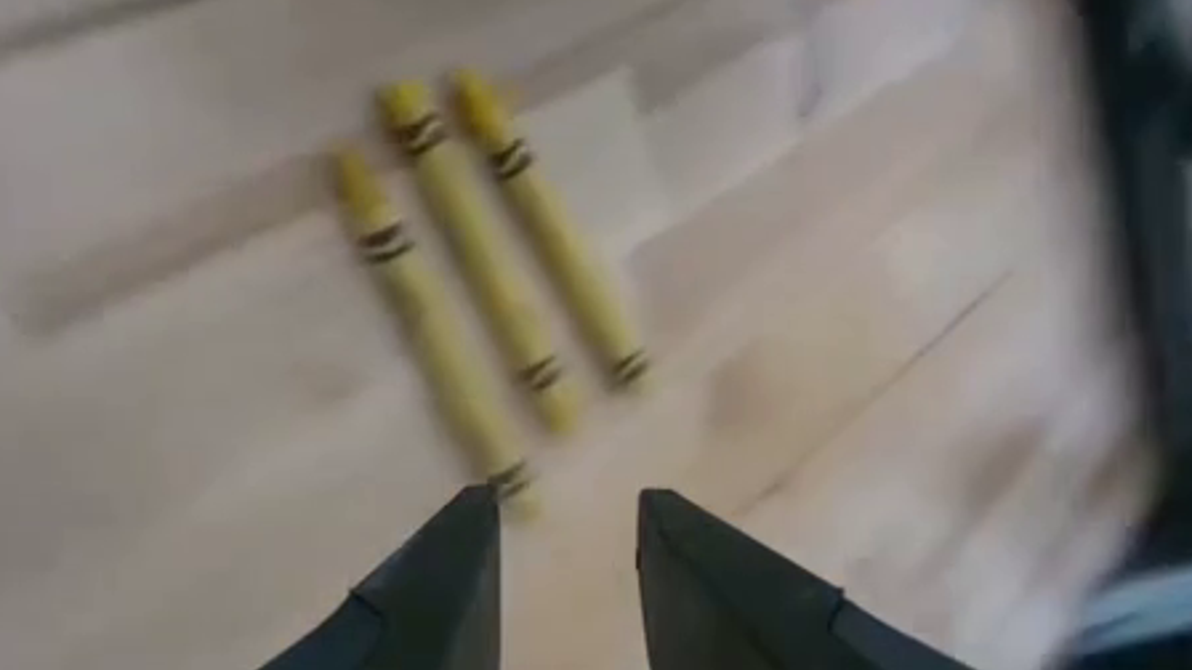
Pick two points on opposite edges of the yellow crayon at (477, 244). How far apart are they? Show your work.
Real size ≈ 9.1 cm
Opposite edges: (397, 82), (569, 430)
Size in pixels = √((569 - 397)² + (430 - 82)²) = 388 px
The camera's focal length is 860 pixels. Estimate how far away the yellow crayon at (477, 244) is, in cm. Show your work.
Depth = focal length × real size / size in pixels = 860 × 9.1 / 388 = 20.2 cm
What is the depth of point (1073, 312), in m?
0.40
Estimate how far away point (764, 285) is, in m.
0.26
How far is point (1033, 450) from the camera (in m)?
0.38
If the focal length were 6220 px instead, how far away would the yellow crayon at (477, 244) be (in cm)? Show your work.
Depth = focal length × real size / size in pixels = 6220 × 9.1 / 388 = 145.9 cm
